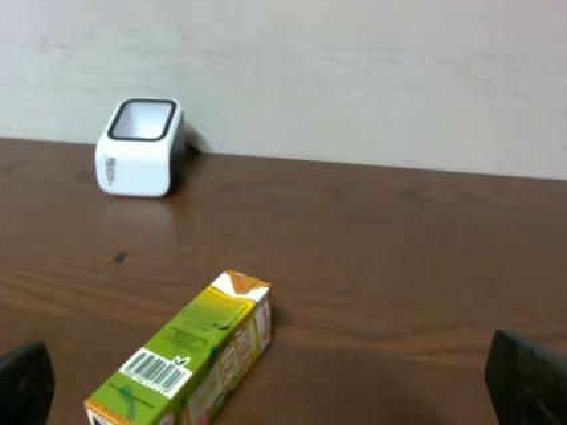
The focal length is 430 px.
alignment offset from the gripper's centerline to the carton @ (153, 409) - Left: 0.053 metres, then down: 0.099 metres.
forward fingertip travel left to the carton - 0.077 metres.
